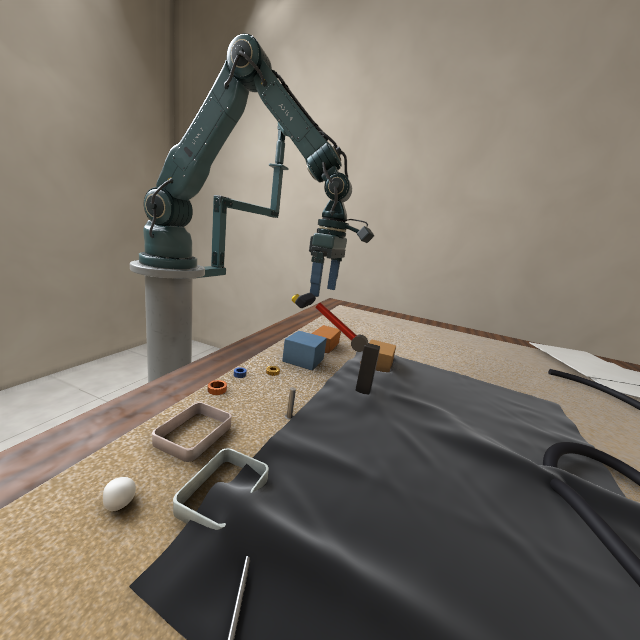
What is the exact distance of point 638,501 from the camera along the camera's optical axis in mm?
412

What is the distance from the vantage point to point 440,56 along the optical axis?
4.907 feet

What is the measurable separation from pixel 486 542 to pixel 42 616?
1.342ft

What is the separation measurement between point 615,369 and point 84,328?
8.904 ft

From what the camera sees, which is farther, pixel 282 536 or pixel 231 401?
pixel 231 401

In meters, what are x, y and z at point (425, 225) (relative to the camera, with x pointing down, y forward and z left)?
(-0.564, 1.695, -0.630)

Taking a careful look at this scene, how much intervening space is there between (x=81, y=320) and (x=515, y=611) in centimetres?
236.0

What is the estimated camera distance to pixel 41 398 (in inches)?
60.42

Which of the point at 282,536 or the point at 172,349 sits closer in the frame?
the point at 282,536

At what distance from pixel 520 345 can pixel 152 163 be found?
2.525m

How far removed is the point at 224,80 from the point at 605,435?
1.067 metres

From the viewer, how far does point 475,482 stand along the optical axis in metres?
0.400

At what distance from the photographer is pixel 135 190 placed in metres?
1.978

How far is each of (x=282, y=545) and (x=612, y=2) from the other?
2.299 m

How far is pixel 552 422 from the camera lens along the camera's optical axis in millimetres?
589

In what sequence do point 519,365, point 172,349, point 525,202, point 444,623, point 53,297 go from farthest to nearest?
point 53,297 > point 525,202 > point 519,365 > point 172,349 > point 444,623

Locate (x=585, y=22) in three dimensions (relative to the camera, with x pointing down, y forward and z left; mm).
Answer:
(-1350, 1289, -1205)

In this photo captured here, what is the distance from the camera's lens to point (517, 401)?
65.8cm

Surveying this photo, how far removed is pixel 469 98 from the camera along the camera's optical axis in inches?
58.75

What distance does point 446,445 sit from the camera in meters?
0.468

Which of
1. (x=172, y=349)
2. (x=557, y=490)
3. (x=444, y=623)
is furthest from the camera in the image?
(x=172, y=349)

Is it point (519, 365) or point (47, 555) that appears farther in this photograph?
point (519, 365)

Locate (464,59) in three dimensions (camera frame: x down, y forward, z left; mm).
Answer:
(-1344, 1464, -745)
